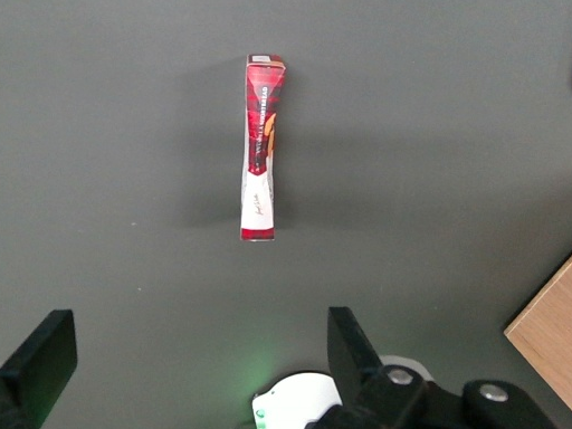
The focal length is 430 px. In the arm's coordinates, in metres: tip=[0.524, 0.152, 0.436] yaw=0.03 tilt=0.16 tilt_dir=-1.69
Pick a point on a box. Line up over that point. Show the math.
Box: pixel (260, 149)
Going straight down, the gripper lands at: (225, 108)
Error right in the picture ≈ 0.040 m
Error up in the picture ≈ -0.024 m
Picture right, in the arm's axes = (cos(yaw), sin(yaw)) = (cos(0.03), sin(0.03)) = (1.000, 0.030)
Picture up, in the arm's axes = (-sin(yaw), cos(yaw)) = (-0.030, 1.000)
Move = error right * picture right + error up * picture up = 0.040 * (1.000, 0.030) + (-0.024) * (-0.030, 1.000) = (0.041, -0.023) m
Goal = tip + move = (0.524, 0.152) + (0.041, -0.023) = (0.565, 0.129) m
Length of the move = sqrt(0.041^2 + (-0.023)^2) = 0.047 m
Lined up already (within 0.02 m)? 0.047 >= 0.02, so no
